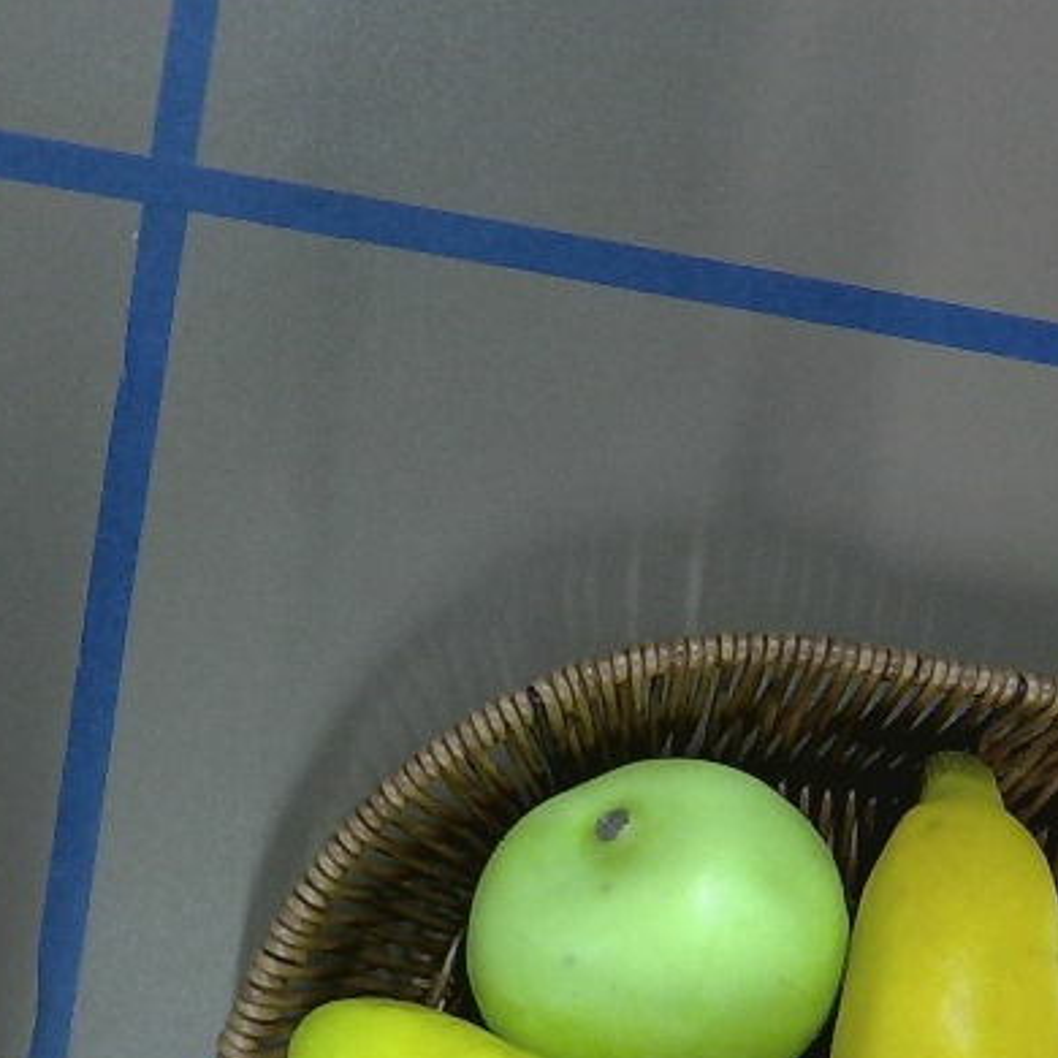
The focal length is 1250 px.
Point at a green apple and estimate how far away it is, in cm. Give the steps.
Position in the image: (660, 929)
Edge pixels: (502, 839), (826, 1015)
Apparent size = sqrt((826 - 502)**2 + (1015 - 839)**2) = 369 px
Real size ~ 7.1 cm
Distance from the camera = focal length * real size / apparent size = 1250 * 7.1 / 369 = 24.1 cm
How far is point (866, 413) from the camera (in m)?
0.297
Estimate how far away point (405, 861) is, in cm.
26.8
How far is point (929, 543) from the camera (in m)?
0.301
